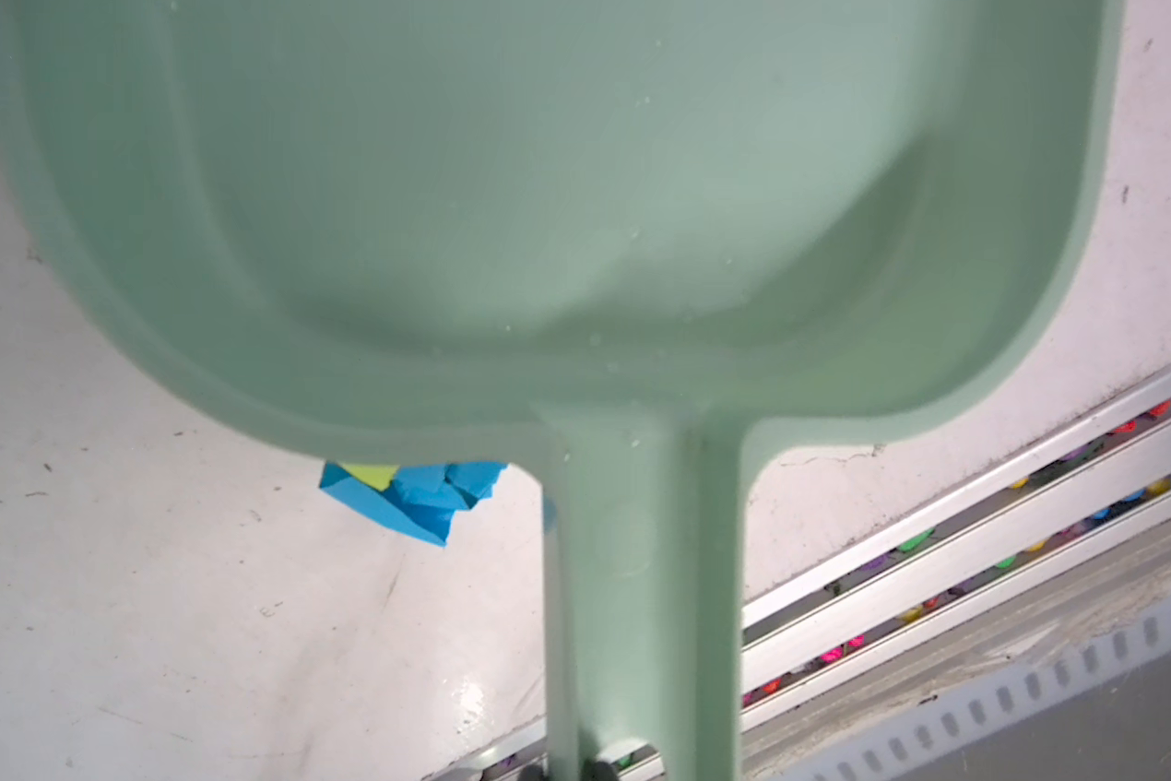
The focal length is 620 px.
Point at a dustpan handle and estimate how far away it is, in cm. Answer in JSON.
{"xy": [644, 506], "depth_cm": 8.5}
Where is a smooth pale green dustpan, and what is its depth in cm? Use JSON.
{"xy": [619, 198], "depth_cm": 10.9}
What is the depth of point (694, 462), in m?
0.086
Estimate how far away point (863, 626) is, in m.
0.215
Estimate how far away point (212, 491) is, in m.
0.155
